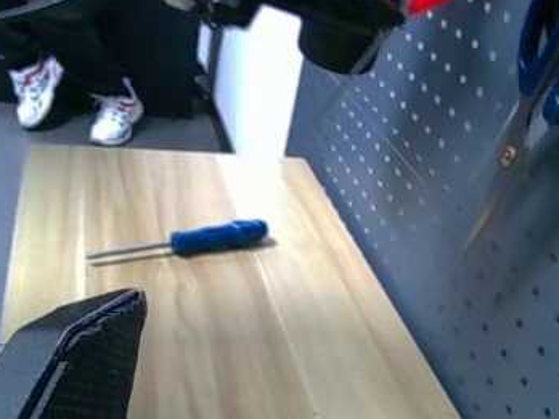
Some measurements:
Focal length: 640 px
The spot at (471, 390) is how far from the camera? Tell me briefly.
Close to 42.1 cm.
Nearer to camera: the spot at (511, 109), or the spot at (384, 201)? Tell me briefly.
The spot at (511, 109), I think.
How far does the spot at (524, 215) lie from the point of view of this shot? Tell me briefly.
Looks like 37.2 cm.
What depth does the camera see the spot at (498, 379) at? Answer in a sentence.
I'd estimate 39.6 cm.
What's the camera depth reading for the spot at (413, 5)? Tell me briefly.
33.2 cm or so.
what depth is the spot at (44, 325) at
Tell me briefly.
Close to 8.0 cm.
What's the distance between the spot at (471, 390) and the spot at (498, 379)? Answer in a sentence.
It comes to 3.1 cm.
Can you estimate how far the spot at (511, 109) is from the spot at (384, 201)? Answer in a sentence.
That's roughly 19.4 cm.
